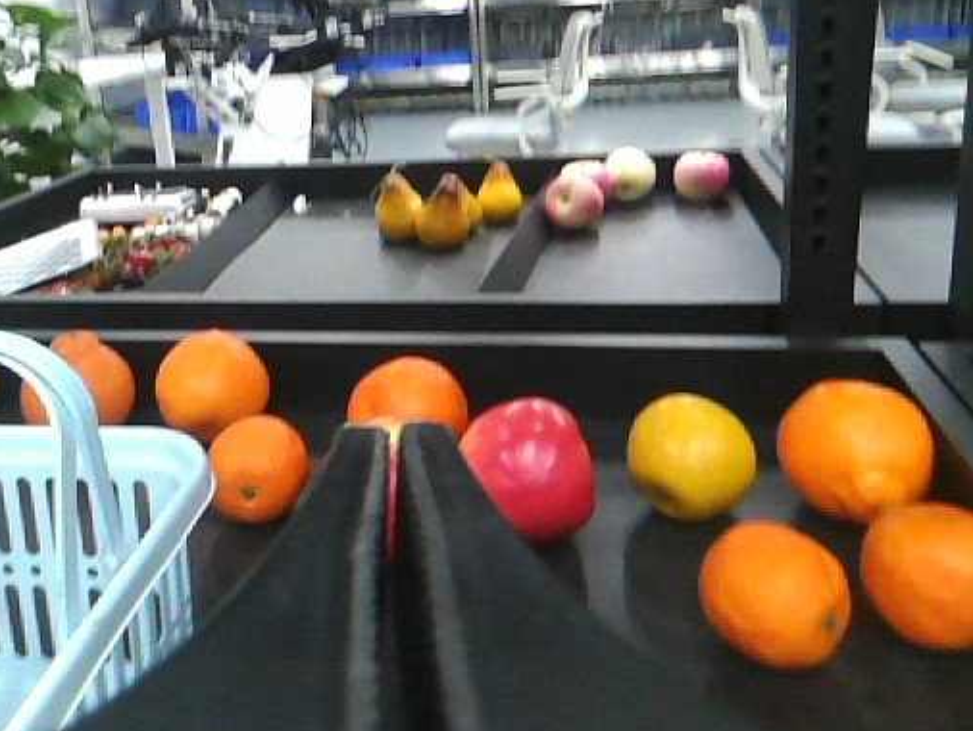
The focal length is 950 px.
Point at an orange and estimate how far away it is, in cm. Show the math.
Location: (854, 441)
Edges: (855, 379), (855, 520)
Size in the image = 520 - 379 = 141 px
Real size ≈ 9.1 cm
Depth = focal length * real size / size in the image = 950 * 9.1 / 141 = 61.3 cm
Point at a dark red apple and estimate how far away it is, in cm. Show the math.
Location: (525, 449)
Edges: (500, 404), (572, 529)
Size in the image = sqrt((572 - 500)^2 + (529 - 404)^2) = 144 px
Real size ≈ 8.9 cm
Depth = focal length * real size / size in the image = 950 * 8.9 / 144 = 58.7 cm
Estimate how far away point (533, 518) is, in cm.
58.9
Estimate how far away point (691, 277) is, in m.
1.12
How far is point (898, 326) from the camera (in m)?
0.82
